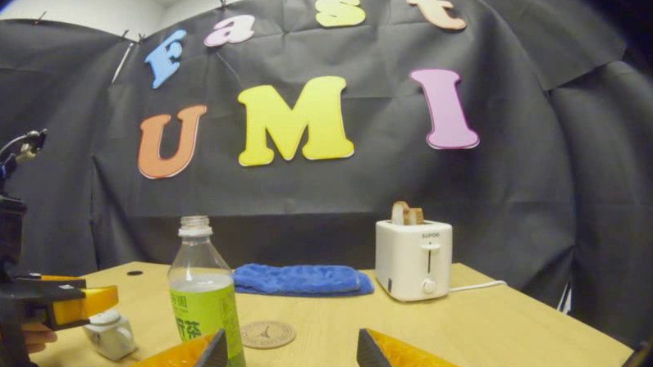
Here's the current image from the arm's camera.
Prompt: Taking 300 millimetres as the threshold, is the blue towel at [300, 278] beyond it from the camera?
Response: Yes

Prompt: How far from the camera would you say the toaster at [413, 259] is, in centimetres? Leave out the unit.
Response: 43.6

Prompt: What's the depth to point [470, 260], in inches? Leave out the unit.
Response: 25.1

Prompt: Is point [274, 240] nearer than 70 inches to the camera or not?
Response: Yes

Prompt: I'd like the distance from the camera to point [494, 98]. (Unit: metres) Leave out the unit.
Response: 0.676

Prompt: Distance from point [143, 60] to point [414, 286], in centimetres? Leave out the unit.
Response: 163.7

